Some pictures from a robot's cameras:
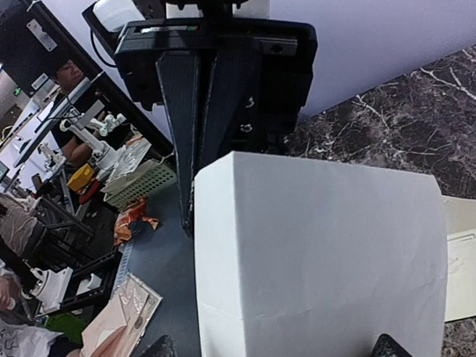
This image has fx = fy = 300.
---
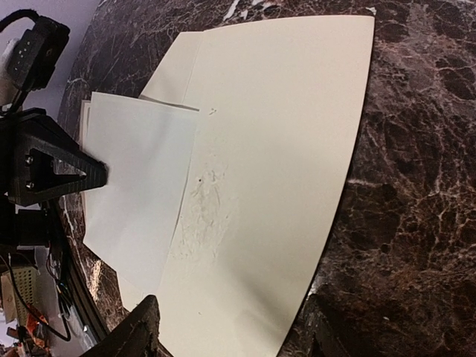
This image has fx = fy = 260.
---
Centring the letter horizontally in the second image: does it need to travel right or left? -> right
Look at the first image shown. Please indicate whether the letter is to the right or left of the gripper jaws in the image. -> right
